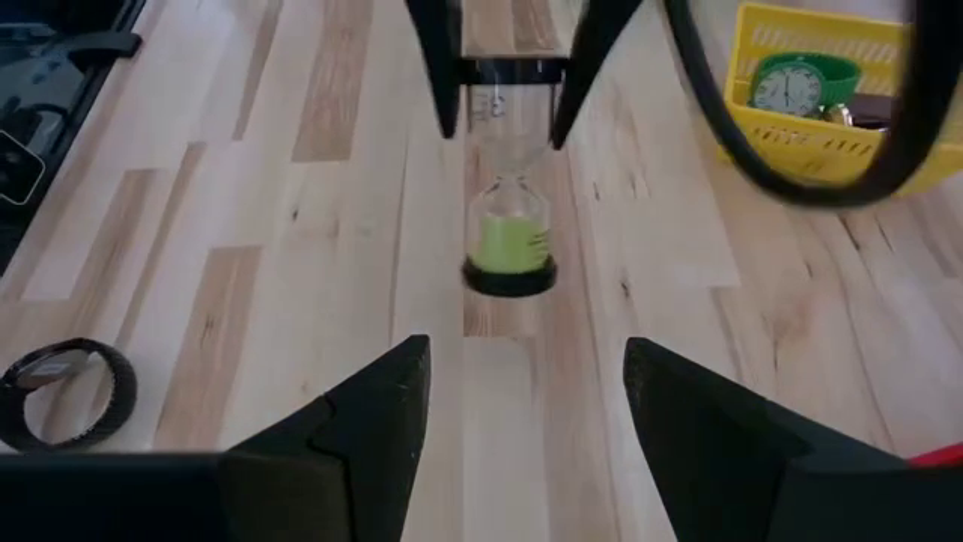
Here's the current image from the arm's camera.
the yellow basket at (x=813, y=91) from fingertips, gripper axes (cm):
21.0 right, 5.6 up, 25.2 forward
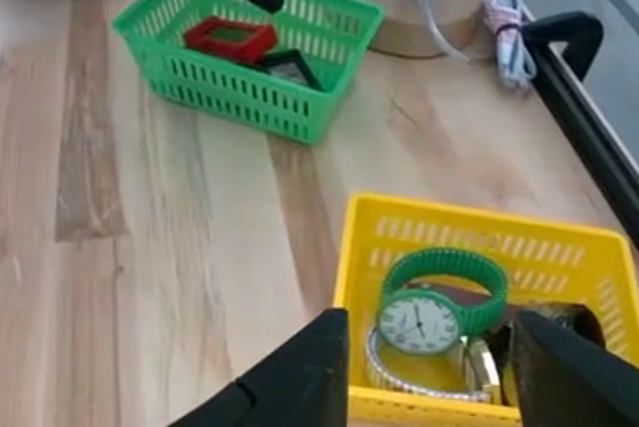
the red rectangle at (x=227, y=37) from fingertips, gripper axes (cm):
11.9 left, 4.0 up, 35.2 forward
